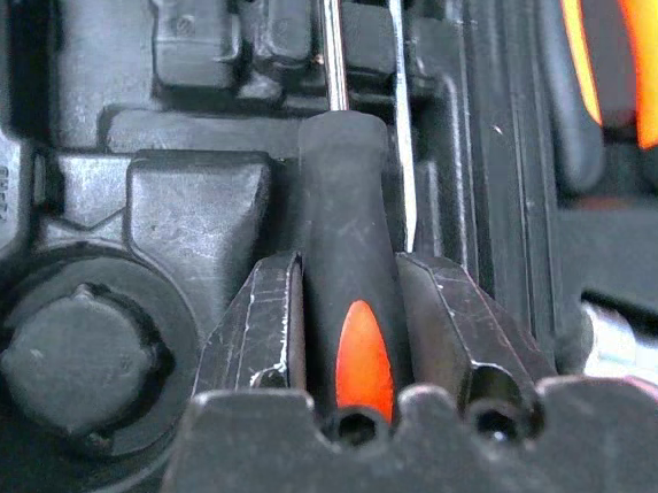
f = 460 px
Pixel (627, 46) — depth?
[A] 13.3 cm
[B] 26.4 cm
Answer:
A
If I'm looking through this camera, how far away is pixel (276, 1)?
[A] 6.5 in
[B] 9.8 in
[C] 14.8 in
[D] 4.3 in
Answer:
D
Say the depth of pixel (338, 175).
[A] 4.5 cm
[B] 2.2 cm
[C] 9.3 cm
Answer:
C
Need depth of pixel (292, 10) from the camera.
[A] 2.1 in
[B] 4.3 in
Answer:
B
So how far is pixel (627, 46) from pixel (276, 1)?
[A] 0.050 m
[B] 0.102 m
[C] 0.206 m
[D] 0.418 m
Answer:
B
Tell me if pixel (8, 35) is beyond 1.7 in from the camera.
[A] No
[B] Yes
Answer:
B
